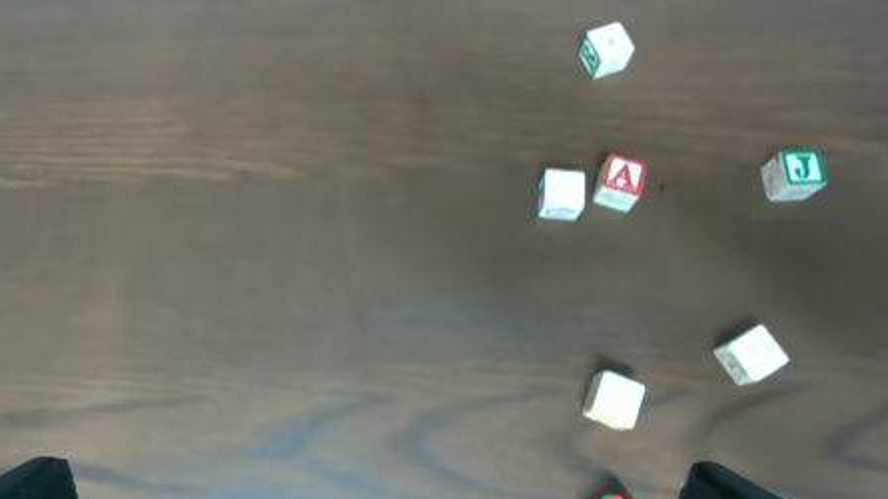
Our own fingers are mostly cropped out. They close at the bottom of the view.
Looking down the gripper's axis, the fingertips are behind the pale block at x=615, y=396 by 29.1 centimetres.
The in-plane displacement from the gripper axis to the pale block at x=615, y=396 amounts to 17.0 centimetres to the right and 20.7 centimetres down.
